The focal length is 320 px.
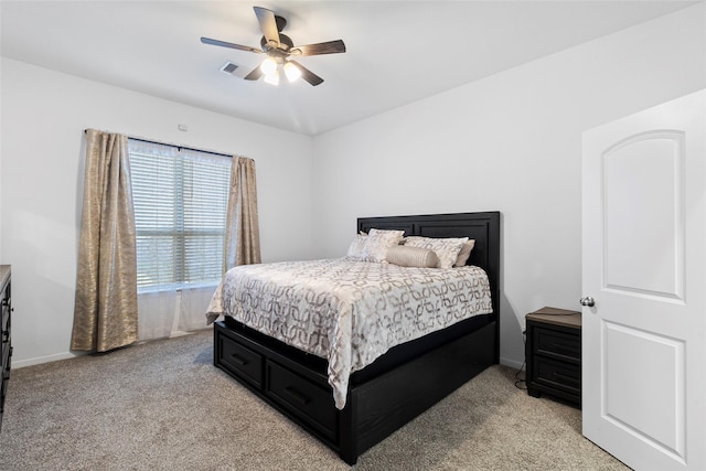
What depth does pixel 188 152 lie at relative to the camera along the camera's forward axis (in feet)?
12.7

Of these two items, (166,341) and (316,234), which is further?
(316,234)

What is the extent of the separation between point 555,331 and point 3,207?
15.3 feet

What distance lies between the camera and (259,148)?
4.52 m

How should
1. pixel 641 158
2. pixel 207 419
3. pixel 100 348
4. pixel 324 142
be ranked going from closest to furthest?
pixel 641 158
pixel 207 419
pixel 100 348
pixel 324 142

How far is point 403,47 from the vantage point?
261 cm

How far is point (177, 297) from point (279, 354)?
2301 millimetres

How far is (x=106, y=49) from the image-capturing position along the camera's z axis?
264cm

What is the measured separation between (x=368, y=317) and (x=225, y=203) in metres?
3.14

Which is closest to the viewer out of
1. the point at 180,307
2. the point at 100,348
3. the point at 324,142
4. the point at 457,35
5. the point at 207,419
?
the point at 207,419

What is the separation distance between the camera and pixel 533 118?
284 centimetres

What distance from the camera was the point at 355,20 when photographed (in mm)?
2273

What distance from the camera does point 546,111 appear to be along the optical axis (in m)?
2.76

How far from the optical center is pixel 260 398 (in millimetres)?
2322

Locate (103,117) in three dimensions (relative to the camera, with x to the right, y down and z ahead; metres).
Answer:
(-2.58, -1.22, 3.28)

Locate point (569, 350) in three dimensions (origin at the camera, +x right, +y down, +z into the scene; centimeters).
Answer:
(152, 80, 223)

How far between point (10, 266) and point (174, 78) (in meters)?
2.18

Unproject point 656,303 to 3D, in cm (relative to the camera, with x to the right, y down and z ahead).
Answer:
(148, 33, 155)

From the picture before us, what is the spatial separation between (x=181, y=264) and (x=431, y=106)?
3.47 meters

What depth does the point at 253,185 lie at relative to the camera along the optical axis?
4.35 metres

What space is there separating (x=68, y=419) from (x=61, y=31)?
9.16ft

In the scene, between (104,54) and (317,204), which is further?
(317,204)

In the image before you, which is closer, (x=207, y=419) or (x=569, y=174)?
(x=207, y=419)
